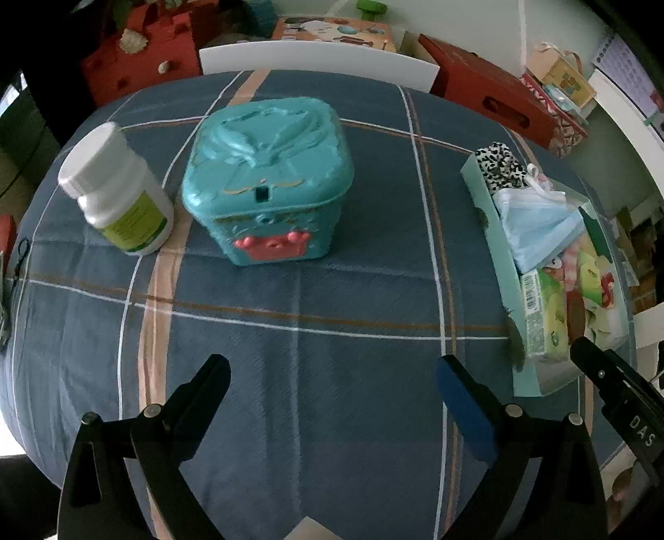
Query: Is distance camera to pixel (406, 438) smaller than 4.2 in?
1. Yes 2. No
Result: 2.
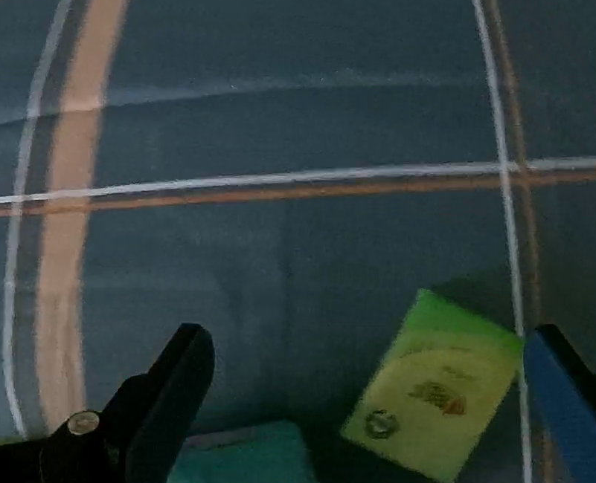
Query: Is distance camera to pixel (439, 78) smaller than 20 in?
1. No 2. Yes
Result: 2.
